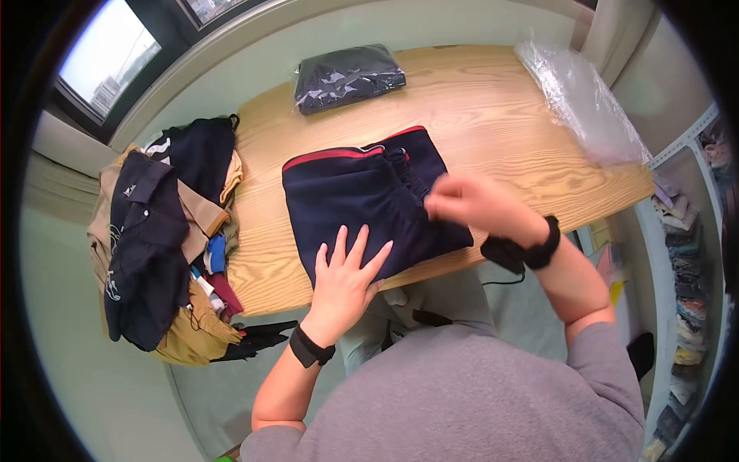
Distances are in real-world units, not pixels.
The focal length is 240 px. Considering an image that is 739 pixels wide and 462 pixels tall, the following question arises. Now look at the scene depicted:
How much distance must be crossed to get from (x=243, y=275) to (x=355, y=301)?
245mm

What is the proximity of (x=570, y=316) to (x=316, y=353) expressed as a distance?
34.3 cm

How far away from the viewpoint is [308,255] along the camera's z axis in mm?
363

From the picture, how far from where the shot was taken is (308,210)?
357 mm

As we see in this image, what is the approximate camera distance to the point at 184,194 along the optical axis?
0.362 metres

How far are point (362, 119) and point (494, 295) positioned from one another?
0.953 m

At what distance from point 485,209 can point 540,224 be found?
2.61 inches

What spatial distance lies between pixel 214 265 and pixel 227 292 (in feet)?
0.204

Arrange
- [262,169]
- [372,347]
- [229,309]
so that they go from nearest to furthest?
[229,309] → [262,169] → [372,347]

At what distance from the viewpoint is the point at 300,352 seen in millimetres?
270

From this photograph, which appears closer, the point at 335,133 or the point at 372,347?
the point at 335,133

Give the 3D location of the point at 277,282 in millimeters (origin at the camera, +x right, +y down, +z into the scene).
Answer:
(-182, 75, 382)

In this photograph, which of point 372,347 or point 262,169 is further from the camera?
point 372,347

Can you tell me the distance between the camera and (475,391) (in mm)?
180

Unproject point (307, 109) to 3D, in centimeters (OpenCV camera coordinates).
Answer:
(-15.9, -28.0, 43.5)

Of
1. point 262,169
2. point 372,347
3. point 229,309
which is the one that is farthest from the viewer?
point 372,347

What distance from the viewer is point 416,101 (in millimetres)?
444

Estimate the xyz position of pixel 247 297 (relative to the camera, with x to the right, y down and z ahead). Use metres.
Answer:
(-0.251, 0.108, 0.382)

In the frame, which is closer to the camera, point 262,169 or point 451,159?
point 451,159

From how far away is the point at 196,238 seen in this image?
14.70 inches

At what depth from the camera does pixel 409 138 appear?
37.8cm

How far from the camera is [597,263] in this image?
82.7 cm

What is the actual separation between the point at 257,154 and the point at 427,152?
0.374 meters
